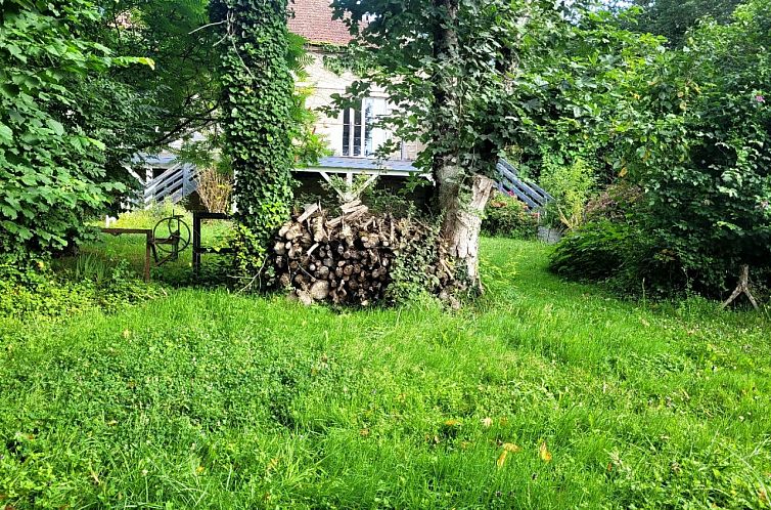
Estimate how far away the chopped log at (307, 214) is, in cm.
544.9
